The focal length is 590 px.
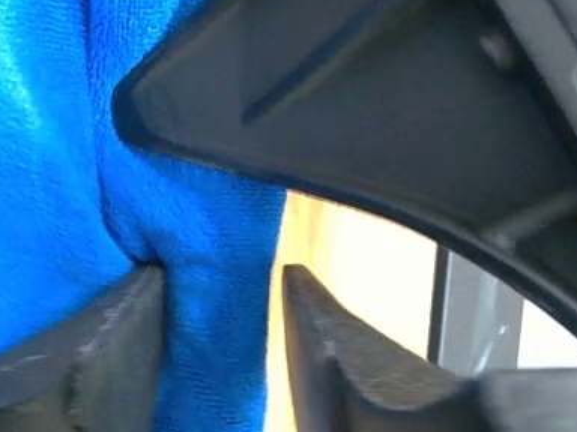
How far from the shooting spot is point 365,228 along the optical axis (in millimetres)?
245

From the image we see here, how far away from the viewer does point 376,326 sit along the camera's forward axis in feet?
0.332

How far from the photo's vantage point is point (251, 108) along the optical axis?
0.363 feet

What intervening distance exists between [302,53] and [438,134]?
2.8 centimetres

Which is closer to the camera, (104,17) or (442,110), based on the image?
(442,110)

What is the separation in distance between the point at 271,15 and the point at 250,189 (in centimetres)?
4.0

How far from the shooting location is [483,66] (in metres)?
0.094

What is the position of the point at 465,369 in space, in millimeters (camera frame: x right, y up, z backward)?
(24, -21, -82)

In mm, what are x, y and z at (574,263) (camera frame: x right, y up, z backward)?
(43, -7, -92)

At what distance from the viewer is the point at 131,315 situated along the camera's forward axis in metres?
0.116

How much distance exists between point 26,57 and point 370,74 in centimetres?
6.5

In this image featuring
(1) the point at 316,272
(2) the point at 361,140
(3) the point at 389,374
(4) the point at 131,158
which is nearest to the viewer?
(3) the point at 389,374

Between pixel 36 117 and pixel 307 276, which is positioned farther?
pixel 307 276

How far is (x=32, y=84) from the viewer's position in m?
0.110

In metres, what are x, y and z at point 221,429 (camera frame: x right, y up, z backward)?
(-0.016, -0.051, -0.140)

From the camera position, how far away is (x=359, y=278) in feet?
0.807

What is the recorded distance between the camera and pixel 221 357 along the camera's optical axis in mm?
137

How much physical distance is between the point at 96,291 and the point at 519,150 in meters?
0.088

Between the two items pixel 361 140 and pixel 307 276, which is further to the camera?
pixel 307 276

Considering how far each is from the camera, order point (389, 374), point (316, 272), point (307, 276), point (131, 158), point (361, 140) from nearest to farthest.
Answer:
point (389, 374)
point (361, 140)
point (131, 158)
point (307, 276)
point (316, 272)

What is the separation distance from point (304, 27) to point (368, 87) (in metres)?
0.016

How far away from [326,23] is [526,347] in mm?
387

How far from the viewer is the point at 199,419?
0.139 meters
